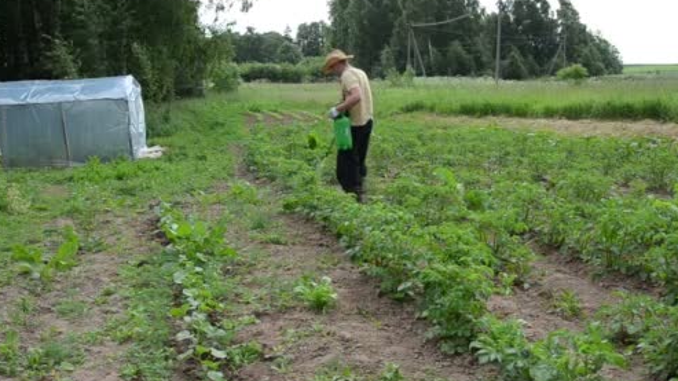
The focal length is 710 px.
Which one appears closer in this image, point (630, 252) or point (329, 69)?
point (630, 252)

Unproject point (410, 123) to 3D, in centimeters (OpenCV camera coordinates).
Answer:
(211, -198, 2079)

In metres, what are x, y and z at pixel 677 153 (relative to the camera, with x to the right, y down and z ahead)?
(5.81, -0.64, 12.13)

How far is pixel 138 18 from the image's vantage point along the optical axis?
21.9m

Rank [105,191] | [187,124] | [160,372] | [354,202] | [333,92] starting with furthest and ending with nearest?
1. [333,92]
2. [187,124]
3. [105,191]
4. [354,202]
5. [160,372]

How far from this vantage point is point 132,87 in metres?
15.7

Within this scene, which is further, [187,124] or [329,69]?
[187,124]

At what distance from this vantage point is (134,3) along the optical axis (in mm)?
21795

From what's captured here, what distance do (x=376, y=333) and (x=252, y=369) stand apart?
1.01 m

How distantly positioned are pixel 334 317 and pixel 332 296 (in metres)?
0.19

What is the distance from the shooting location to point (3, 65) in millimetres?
25946

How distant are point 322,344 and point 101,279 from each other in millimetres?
2643

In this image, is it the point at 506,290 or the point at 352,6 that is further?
the point at 352,6

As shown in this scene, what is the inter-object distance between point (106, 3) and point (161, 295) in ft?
57.4

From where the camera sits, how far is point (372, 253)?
19.9 ft

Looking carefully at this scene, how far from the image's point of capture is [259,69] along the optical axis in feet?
196

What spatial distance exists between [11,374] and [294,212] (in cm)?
473

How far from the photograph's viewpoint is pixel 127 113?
14757 millimetres

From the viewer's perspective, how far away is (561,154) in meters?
11.5

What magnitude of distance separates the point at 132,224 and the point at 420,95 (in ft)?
61.6

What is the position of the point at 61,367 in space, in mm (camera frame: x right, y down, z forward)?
(-1792, 1144, 4542)

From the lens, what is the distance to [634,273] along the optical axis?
5.97 m

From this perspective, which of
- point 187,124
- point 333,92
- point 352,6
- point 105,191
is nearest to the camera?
point 105,191
